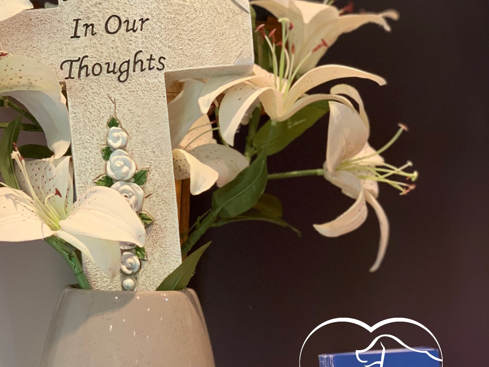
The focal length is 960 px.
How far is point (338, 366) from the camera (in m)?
0.76
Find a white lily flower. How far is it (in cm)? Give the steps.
Pixel: (272, 88)
Edges: (198, 103), (382, 77)
Size in pixels = sqrt((382 - 198)^2 + (103 - 77)^2) = 186 px
Physical size: about 15.4 cm
Depth = focal length * physical size / size in pixels = 960 * 15.4 / 186 = 79.5 cm
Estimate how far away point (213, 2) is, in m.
0.76
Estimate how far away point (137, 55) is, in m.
0.77
